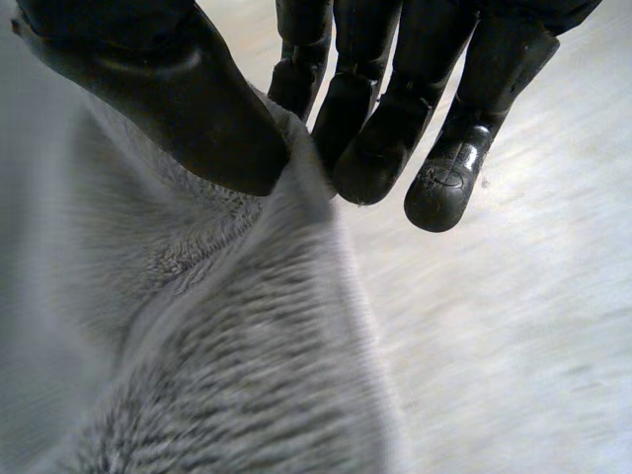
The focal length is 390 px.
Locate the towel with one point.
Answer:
(197, 346)

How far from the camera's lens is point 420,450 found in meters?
0.526

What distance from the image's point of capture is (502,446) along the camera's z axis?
0.516m

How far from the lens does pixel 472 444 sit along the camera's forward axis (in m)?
0.513
